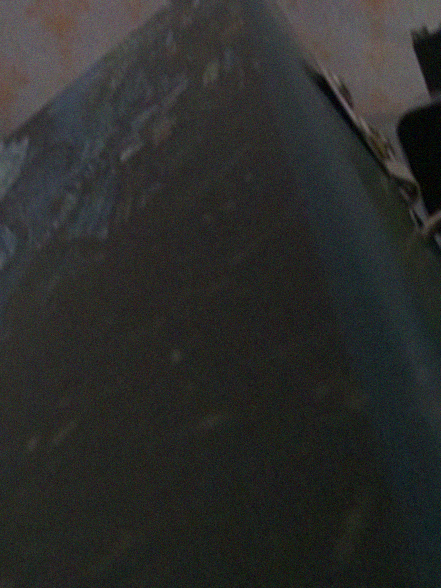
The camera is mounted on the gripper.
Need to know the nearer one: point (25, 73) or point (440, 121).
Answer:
point (440, 121)
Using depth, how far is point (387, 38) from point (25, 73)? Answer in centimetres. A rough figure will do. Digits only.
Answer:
34
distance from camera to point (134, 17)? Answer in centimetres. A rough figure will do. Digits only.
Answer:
65
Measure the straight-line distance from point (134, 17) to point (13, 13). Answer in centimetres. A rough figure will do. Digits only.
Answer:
11
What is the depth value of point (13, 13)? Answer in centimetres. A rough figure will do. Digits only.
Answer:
66
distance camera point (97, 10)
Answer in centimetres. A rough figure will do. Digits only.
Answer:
65
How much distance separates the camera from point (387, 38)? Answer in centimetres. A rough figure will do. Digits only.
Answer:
63
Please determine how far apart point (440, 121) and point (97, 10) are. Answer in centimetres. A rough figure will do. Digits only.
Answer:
52
